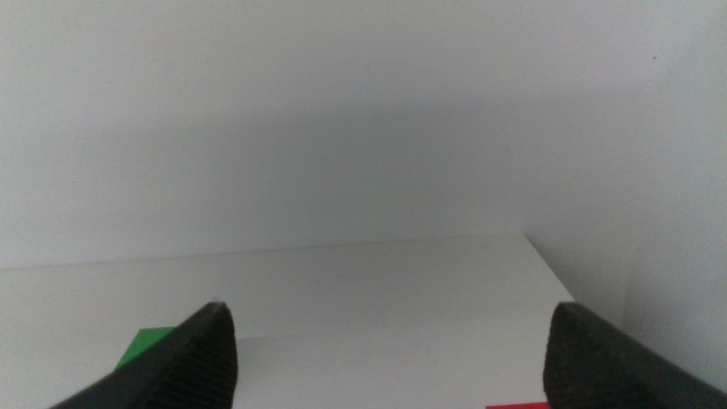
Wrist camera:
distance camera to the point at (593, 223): 26.8 in
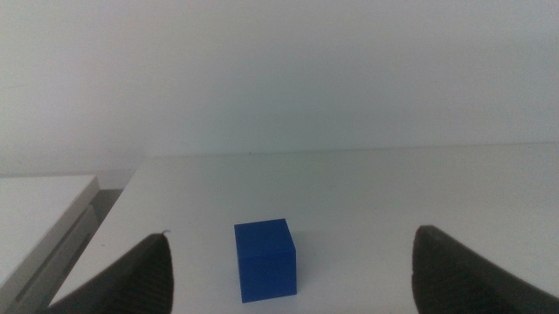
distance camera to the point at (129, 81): 22.7 in
